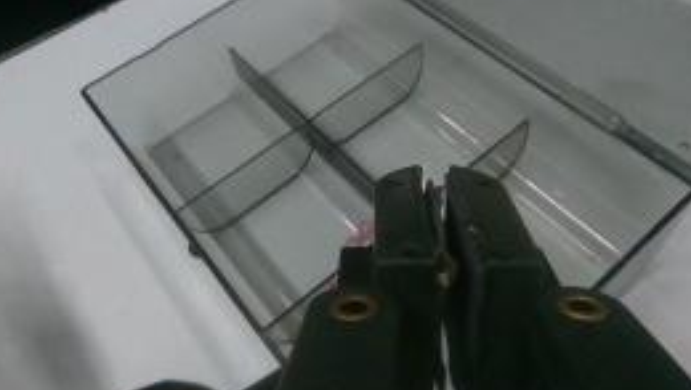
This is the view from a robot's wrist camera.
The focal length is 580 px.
So how far away from us is pixel (104, 65) in this picture?
301 millimetres
Based on this photo, what's the distance between pixel (493, 367) and pixel (485, 232)?
18 millimetres
What is the depth value of pixel (485, 232)?
81 millimetres
How far from the camera would you say pixel (166, 271) is?
227 millimetres
What distance separates pixel (51, 70) from pixel (168, 189)?
114 millimetres
